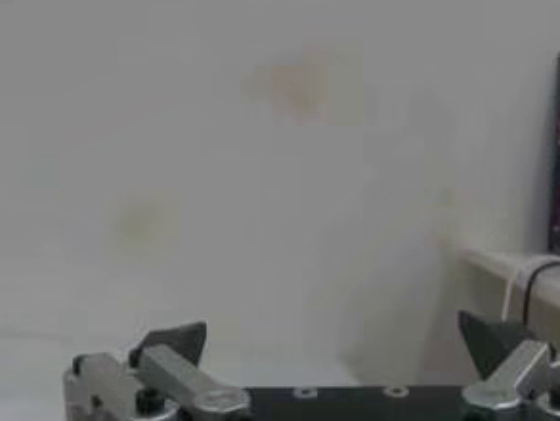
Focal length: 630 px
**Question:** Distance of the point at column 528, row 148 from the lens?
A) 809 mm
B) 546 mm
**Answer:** A) 809 mm

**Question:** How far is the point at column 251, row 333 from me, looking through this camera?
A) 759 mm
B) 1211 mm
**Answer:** A) 759 mm

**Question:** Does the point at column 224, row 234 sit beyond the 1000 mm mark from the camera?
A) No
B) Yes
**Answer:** A) No

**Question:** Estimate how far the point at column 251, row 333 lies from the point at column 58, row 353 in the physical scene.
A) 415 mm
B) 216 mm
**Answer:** B) 216 mm

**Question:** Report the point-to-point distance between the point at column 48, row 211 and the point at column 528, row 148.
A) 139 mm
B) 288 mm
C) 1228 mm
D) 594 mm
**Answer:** D) 594 mm

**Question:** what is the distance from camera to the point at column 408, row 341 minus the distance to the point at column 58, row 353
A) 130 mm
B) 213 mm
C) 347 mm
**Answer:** A) 130 mm

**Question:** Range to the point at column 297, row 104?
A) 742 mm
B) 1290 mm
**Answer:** A) 742 mm

